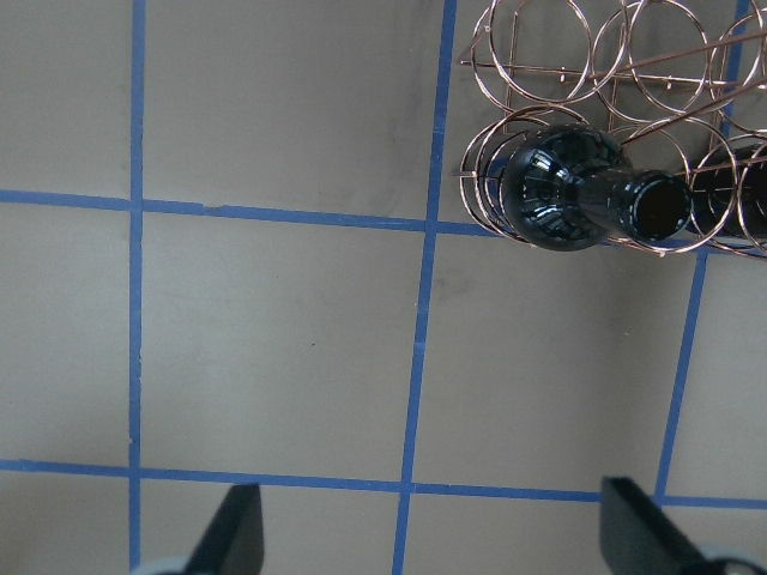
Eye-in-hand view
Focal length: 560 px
lateral correction for the bottle near (573,192) = right
Vertical direction from the tool axis to the bottle near (573,192) in wrist view = up
the bottle near (573,192) forward separation from the jaw tips along the gripper's axis (centimeters) = 13
